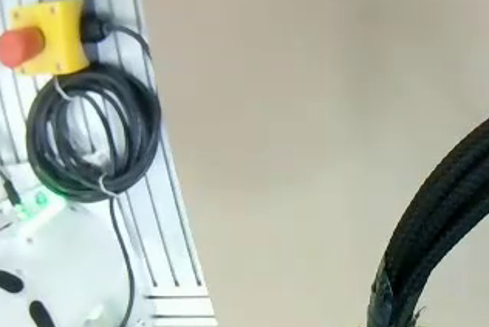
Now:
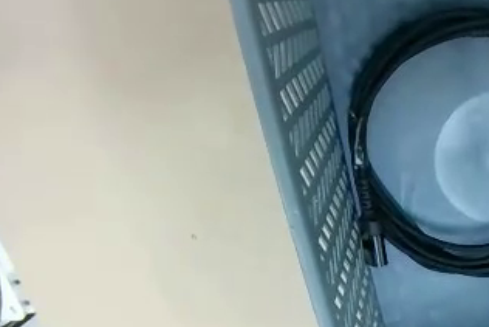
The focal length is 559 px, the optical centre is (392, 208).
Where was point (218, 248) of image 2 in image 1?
[438, 318]
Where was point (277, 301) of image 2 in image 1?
out of view
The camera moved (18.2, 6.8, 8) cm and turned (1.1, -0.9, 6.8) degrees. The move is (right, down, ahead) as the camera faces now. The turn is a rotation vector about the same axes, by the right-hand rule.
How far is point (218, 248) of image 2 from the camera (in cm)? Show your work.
Same point in image 1: (438, 318)
Lens distortion: too large to triangulate
Depth ~ 38.6 cm
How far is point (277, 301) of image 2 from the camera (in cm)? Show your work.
Same point in image 1: out of view, so can't triangulate
Depth ~ 40.4 cm
